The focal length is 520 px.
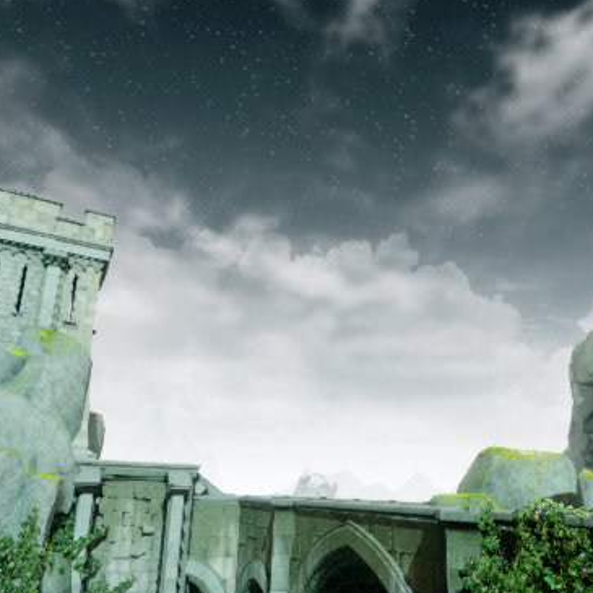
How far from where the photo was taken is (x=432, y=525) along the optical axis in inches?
443

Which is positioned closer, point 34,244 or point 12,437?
point 12,437

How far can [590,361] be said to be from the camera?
47293mm

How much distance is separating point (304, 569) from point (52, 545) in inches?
371

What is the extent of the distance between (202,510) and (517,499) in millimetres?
13936

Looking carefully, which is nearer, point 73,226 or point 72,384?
point 72,384

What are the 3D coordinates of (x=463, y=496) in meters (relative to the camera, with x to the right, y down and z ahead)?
(4.47, 5.35, 13.04)

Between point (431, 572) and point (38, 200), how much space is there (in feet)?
70.3

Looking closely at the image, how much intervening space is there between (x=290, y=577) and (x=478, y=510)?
9792 millimetres

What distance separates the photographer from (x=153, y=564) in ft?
66.3

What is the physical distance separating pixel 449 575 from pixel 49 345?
57.4ft

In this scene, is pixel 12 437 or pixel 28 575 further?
pixel 12 437

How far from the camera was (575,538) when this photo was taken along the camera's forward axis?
7.88 meters

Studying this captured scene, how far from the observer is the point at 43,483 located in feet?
58.8

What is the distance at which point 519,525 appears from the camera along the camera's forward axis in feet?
29.1

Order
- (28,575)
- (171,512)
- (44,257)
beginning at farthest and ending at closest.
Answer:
1. (44,257)
2. (171,512)
3. (28,575)

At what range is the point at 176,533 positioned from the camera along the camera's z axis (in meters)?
20.6

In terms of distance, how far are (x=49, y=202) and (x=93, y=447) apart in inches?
444

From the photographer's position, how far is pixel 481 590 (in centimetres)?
918

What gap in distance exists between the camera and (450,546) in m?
10.0

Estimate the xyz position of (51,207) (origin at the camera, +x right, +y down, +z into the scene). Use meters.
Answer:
(-10.48, -3.65, 23.70)

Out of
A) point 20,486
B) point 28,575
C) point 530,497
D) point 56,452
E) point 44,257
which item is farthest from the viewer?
point 44,257

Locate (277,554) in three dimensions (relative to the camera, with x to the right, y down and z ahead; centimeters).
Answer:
(-66, 918, 1748)
